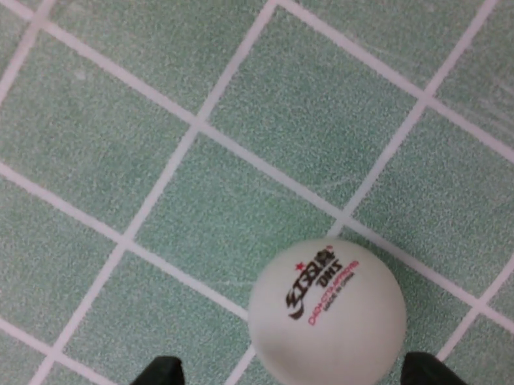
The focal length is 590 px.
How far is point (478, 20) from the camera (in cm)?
16.1
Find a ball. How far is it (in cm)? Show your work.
Location: (328, 302)
Endpoints: (248, 318), (405, 318)
Size in the image = 405 - 248 = 157 px
Actual size ≈ 3.9 cm
Distance = focal length · actual size / size in the image = 590 · 3.9 / 157 = 14.7 cm
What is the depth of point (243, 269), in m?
0.172
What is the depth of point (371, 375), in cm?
14.3
